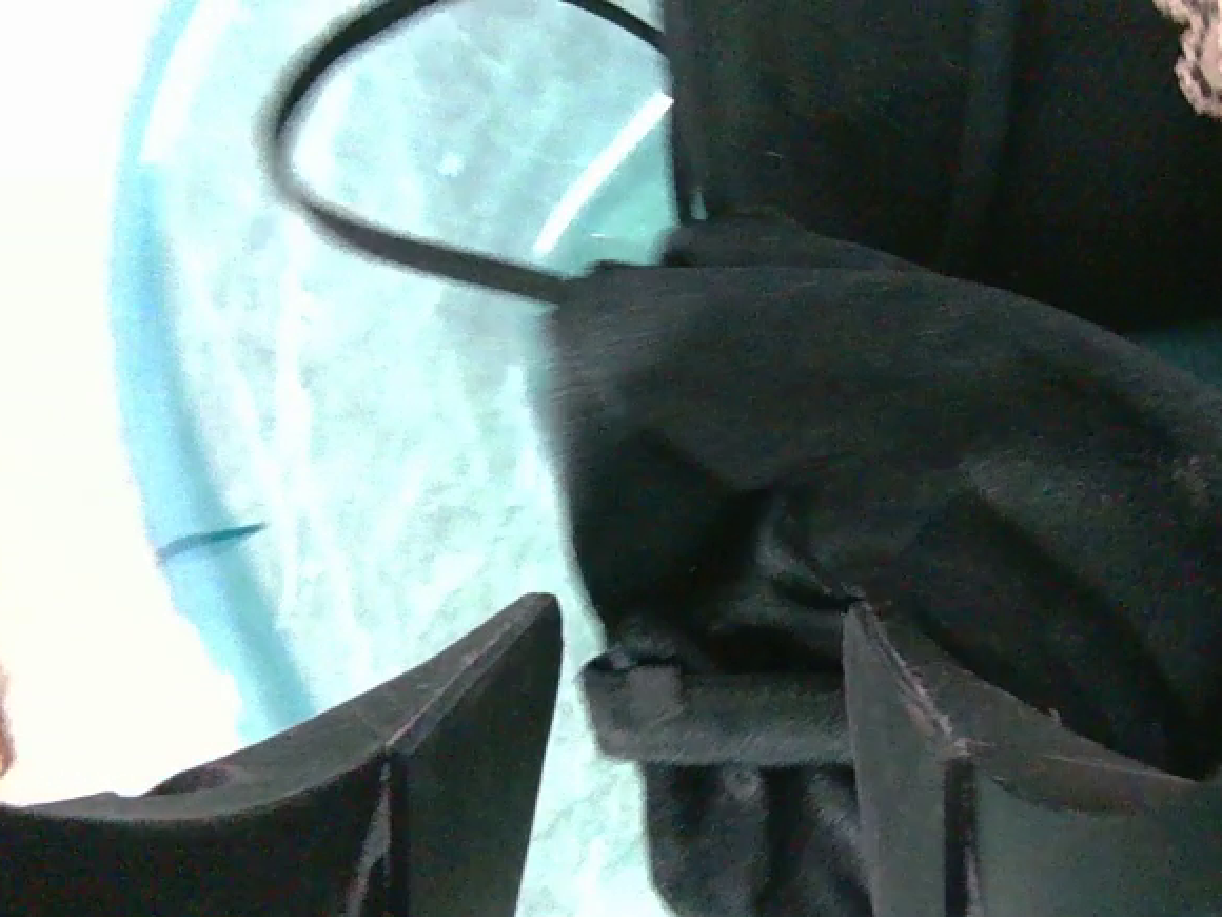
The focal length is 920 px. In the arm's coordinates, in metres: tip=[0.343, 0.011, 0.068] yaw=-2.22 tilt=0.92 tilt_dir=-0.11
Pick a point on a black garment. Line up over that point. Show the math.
Black garment: pixel (856, 431)
Spot straight below the gripper: (705, 616)
Offset right in the picture ~ 0.032 m
Offset up in the picture ~ 0.032 m
Picture right, in the arm's axes = (cos(yaw), sin(yaw)) = (cos(-2.22), sin(-2.22)) = (-0.605, -0.797)
Picture up, in the arm's axes = (-sin(yaw), cos(yaw)) = (0.797, -0.605)
Move = offset right * picture right + offset up * picture up = 0.032 * (-0.605, -0.797) + 0.032 * (0.797, -0.605) = (0.006, -0.045) m
Goal = tip + move = (0.343, 0.011) + (0.006, -0.045) = (0.349, -0.034) m
Length of the move = sqrt(0.006**2 + (-0.045)**2) = 0.045 m
Lined up before the move (within 0.02 m)? 0.045 >= 0.02, so no
